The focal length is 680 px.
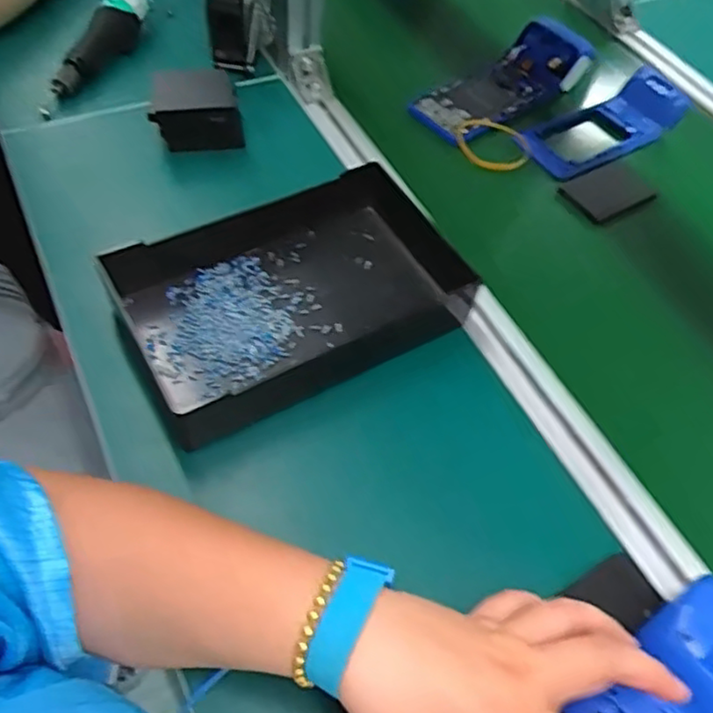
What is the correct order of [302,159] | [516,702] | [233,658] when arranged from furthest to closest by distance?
[302,159], [233,658], [516,702]

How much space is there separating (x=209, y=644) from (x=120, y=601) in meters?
0.052

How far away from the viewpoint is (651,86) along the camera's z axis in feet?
2.468

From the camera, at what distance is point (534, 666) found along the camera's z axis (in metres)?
0.328

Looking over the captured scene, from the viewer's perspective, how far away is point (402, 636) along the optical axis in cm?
33.1

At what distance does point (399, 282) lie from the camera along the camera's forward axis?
0.554 m

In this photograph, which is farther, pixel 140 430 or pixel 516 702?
pixel 140 430

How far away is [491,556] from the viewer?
18.84 inches

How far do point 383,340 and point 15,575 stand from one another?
0.279m

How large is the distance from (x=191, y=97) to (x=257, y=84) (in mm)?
89

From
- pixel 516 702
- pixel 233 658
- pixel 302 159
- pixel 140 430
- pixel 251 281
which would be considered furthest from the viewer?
pixel 302 159

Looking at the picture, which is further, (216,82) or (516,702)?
(216,82)

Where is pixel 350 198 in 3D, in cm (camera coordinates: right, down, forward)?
(-0.5, -14.0, 60.2)

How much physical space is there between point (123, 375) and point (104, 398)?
2.2 cm

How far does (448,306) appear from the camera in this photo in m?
0.534

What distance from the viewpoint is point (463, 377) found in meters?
0.501

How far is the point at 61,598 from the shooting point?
352mm

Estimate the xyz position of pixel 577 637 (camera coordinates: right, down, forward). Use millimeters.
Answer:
(112, 143, 344)

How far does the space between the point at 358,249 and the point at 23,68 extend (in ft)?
1.349

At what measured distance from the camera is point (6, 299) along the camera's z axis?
4.554 ft

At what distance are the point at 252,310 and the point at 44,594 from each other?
0.870ft

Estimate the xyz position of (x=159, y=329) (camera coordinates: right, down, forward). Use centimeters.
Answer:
(-15.4, -2.1, 52.9)

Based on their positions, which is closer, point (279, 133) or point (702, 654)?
point (702, 654)
